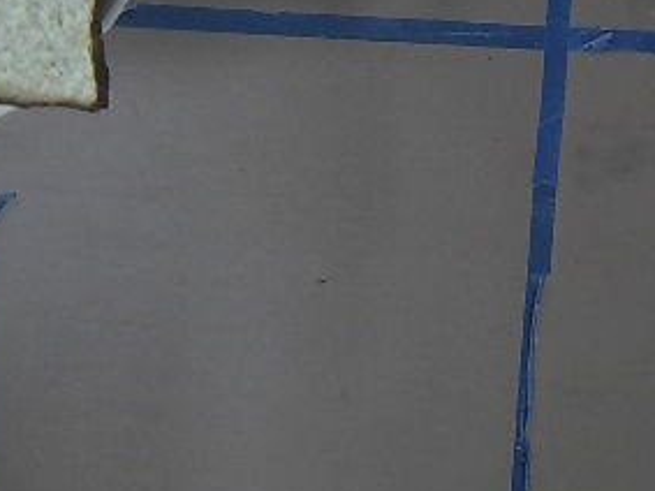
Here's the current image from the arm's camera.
Depth to the spot at pixel <371, 28>, please. -> 44.2 centimetres.
Can you tell if the spot at pixel <461, 411> is more than 110 centimetres away from the camera? True or false? -> False.
Give me the depth of the spot at pixel <126, 218>. -> 47.3 centimetres.
camera to the spot at pixel <26, 302> distance pls -> 48.6 centimetres.
